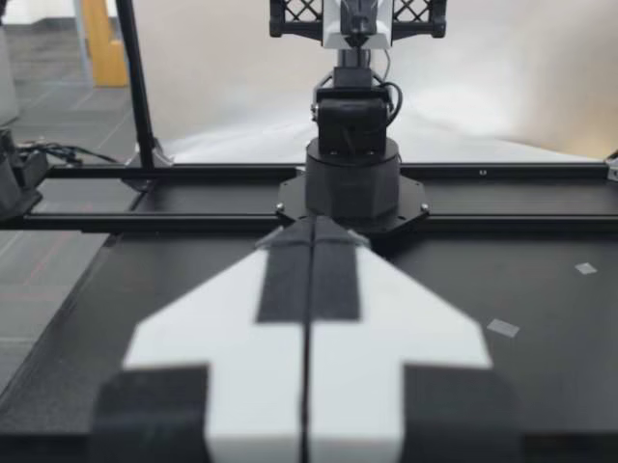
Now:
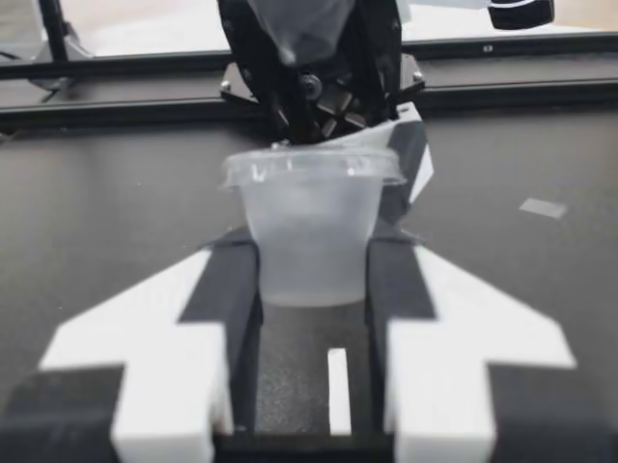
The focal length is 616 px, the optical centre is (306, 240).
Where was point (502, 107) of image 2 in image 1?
[488, 230]
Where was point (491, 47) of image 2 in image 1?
[485, 172]
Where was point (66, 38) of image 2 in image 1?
[153, 150]
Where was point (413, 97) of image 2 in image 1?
[418, 222]
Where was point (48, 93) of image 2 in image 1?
[138, 194]
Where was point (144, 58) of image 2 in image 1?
[213, 166]
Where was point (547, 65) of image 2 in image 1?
[528, 189]
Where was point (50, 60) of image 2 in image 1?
[140, 166]
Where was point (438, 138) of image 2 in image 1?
[433, 257]
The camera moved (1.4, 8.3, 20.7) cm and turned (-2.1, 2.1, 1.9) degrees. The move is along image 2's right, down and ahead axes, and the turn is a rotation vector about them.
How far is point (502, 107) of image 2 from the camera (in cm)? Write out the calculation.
Match in image 1: (488, 230)
Lens distortion: small
With the camera's turn undone = (488, 230) rotated by (2.1, -2.1, -1.9) degrees = (463, 202)
Disparity in y = 202 − 107 = 95 px
Pixels from centre = 202 − 240 = -38 px
Depth = (focal length × move down − pixels from centre × move ahead) / disparity = (616 × 8.3 − (-38) × 20.7) / 95 = (5112.8 − (-786.6)) / 95 = 5899.4 / 95 = 62.1 cm
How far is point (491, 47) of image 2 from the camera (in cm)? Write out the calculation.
Match in image 1: (485, 172)
Lens distortion: small
With the camera's turn undone = (485, 172) rotated by (2.1, -2.1, -1.9) degrees = (459, 144)
Disparity in y = 144 − 47 = 97 px
Pixels from centre = 144 − 240 = -96 px
Depth = (focal length × move down − pixels from centre × move ahead) / disparity = (616 × 8.3 − (-96) × 20.7) / 97 = (5112.8 − (-1987.2)) / 97 = 7100 / 97 = 73.2 cm
